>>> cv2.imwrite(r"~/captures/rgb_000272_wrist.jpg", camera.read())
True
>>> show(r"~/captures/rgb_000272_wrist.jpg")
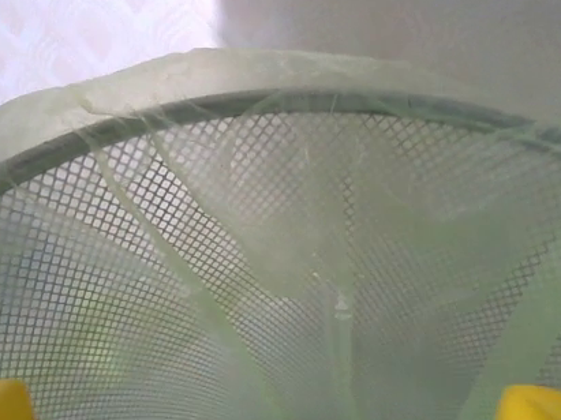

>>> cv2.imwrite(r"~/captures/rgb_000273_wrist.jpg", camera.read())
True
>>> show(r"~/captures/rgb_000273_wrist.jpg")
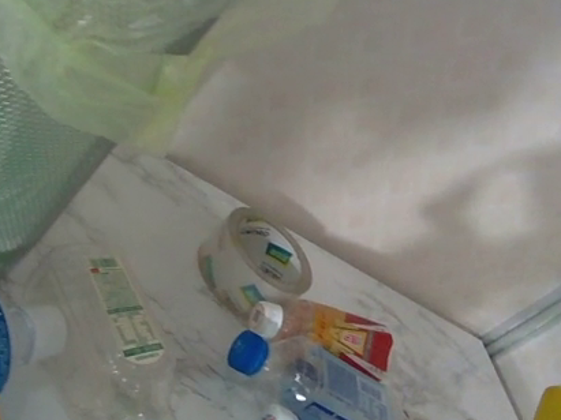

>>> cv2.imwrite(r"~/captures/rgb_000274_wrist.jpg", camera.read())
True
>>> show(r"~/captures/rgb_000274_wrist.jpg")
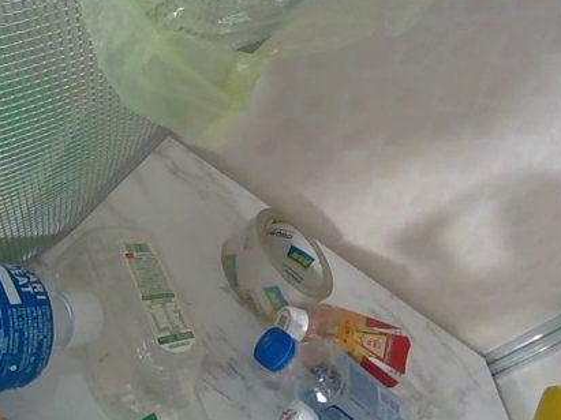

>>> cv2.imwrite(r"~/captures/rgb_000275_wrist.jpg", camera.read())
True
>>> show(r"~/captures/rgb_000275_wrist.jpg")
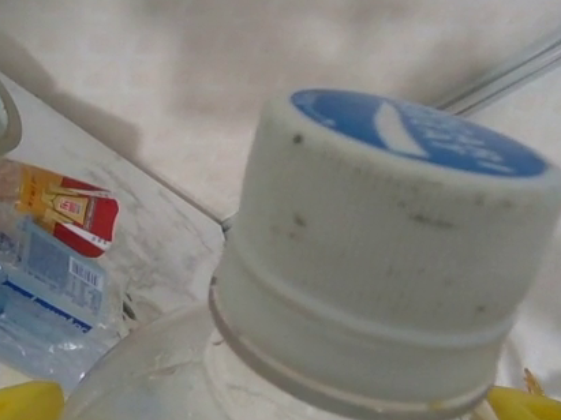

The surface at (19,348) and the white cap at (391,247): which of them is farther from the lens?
The surface at (19,348)
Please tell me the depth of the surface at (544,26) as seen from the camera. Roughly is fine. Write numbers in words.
Twenty-nine inches
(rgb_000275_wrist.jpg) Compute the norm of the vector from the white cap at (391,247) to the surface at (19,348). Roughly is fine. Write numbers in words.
Twelve inches
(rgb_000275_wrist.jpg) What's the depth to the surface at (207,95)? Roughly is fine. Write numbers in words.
Twenty-six inches
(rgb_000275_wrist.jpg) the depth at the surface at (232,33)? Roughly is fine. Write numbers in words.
Twenty-three inches
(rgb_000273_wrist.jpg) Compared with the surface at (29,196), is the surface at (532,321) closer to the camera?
No
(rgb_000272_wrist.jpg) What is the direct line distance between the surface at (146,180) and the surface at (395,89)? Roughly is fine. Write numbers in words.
Three inches
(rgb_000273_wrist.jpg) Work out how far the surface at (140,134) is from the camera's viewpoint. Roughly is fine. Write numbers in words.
Ten inches
